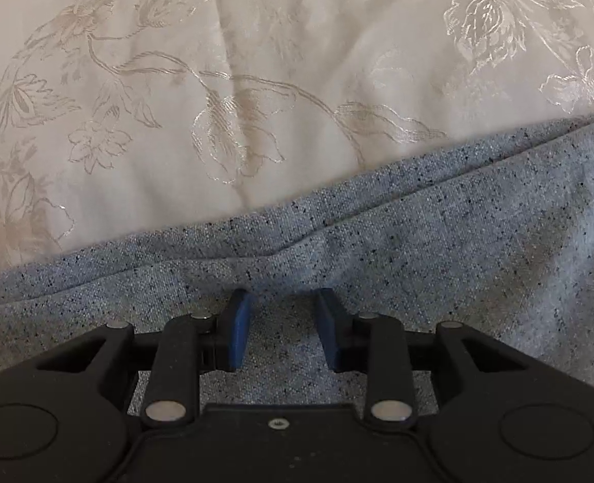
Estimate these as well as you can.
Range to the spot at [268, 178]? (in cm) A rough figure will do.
16 cm
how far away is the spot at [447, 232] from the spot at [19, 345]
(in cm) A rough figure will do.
20 cm
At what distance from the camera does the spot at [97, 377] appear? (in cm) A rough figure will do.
7 cm
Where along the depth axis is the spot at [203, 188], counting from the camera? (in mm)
164 mm
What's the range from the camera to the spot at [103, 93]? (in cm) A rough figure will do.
18 cm
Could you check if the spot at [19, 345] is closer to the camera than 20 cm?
yes
